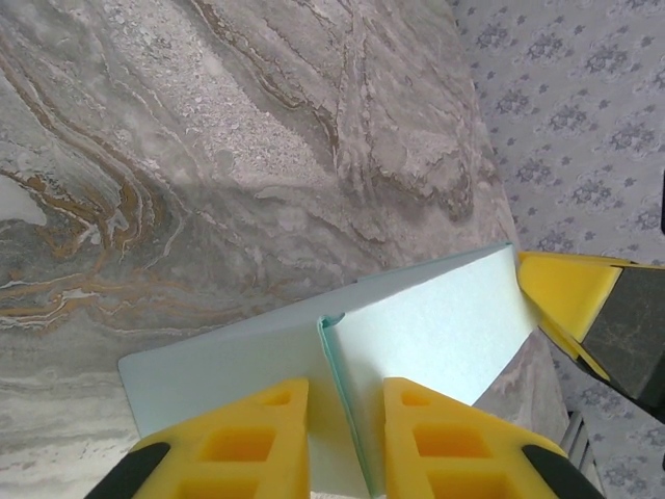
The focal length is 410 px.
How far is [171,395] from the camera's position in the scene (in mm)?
128

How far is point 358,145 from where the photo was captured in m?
0.313

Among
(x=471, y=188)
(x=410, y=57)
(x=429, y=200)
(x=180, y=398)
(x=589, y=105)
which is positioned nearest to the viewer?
(x=180, y=398)

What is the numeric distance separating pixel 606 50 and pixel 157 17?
61.2 cm

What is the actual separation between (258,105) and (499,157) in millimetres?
528

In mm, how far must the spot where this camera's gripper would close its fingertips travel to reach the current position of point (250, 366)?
26

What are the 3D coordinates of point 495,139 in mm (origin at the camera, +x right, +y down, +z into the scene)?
(257, -180, 664)

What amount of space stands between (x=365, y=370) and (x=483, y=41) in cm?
72.3

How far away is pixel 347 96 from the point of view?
31.9 centimetres

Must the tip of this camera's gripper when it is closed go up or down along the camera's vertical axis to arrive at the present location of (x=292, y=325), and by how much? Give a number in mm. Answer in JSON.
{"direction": "up", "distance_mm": 18}

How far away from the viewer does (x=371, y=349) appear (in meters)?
0.095

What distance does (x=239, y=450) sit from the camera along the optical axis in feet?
0.234

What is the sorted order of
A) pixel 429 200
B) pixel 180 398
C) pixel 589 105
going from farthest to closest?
pixel 589 105, pixel 429 200, pixel 180 398

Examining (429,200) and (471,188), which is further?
(471,188)

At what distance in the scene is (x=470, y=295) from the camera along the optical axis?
0.144m

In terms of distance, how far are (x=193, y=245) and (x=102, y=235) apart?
0.126 feet

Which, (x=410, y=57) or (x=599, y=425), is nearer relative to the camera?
(x=410, y=57)

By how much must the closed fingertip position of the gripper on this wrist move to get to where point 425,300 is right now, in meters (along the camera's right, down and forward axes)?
(0.024, -0.020, 0.027)

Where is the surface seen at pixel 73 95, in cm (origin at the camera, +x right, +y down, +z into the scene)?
(-10.4, -6.1, 15.9)

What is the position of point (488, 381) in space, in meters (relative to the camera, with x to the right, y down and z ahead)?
(0.052, 0.045, 0.138)

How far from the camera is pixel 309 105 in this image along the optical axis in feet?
0.907

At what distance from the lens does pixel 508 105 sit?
2.123ft

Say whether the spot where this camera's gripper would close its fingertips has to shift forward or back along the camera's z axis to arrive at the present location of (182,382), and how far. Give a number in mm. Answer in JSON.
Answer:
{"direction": "forward", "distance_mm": 32}

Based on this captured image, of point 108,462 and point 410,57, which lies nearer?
point 108,462

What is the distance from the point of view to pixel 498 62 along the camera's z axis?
0.654 m

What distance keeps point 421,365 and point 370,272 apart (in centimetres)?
17.3

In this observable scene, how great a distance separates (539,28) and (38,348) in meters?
0.730
